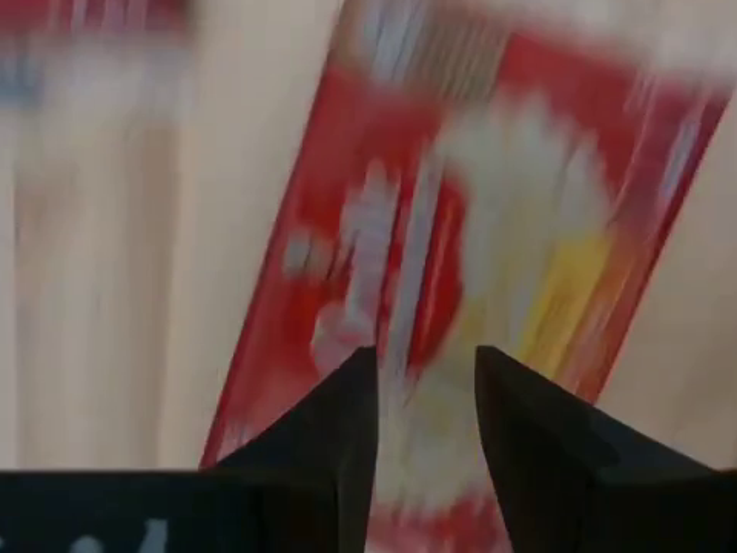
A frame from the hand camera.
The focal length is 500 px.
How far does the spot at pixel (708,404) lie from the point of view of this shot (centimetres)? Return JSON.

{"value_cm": 14.6}

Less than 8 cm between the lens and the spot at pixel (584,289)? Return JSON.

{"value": false}

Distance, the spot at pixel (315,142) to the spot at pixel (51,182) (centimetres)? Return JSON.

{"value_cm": 8.2}

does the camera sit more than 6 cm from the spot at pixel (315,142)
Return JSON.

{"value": true}

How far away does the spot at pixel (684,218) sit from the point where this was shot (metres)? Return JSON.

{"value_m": 0.140}

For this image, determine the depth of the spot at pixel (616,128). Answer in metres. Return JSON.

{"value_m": 0.131}

